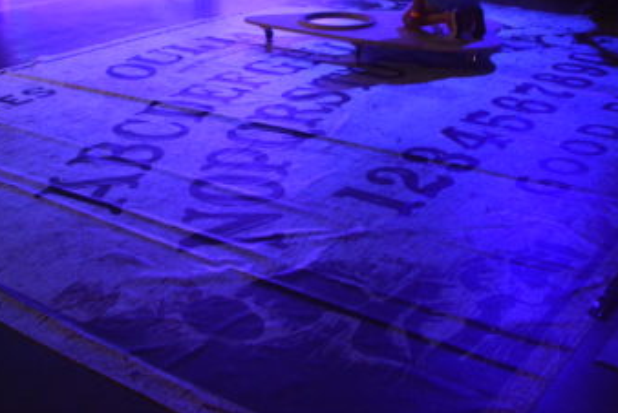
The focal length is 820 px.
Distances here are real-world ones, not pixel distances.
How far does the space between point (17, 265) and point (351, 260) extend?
1.13 meters

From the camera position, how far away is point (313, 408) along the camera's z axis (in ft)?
6.97

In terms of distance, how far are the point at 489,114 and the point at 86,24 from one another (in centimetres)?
345

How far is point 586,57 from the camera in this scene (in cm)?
548

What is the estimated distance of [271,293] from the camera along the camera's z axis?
8.62 ft

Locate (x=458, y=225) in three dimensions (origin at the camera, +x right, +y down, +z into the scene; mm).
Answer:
(544, 68, 3085)

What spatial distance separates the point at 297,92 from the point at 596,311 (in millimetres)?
2458

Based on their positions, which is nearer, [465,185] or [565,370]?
[565,370]

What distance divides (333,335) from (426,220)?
852mm

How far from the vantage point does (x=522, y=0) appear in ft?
24.2

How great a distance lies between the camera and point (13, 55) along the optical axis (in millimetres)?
5401

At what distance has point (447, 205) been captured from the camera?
3241 mm

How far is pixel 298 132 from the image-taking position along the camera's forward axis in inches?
157

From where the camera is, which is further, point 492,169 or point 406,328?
point 492,169

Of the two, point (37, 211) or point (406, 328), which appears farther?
point (37, 211)

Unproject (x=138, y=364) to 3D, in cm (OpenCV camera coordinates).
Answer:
(-47, 43, 226)

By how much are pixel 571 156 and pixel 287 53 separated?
7.60 ft

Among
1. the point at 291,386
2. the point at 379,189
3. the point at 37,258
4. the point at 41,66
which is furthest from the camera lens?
the point at 41,66

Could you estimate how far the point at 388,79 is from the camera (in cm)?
493

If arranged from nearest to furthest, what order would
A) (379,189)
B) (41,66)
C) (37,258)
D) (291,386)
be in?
(291,386) < (37,258) < (379,189) < (41,66)

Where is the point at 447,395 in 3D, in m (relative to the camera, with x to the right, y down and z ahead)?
(0.35, 0.48, 2.18)

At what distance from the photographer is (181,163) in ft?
11.8

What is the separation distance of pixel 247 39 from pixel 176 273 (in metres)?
3.47
